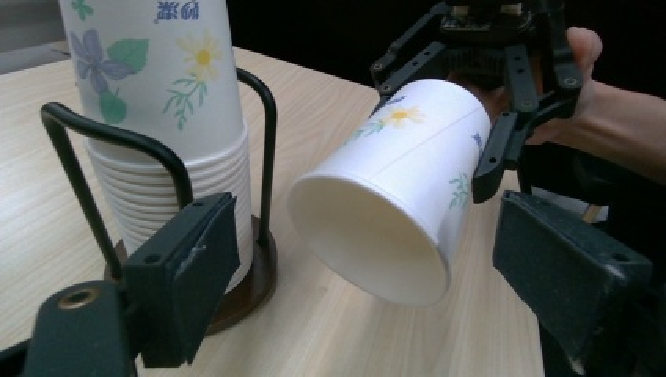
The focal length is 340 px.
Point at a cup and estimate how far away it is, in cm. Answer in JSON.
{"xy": [377, 203], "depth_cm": 10.4}
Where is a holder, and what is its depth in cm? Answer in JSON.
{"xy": [253, 291], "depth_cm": 21.5}
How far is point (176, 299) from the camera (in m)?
0.06
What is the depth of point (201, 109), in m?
0.14
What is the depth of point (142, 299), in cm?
6.3
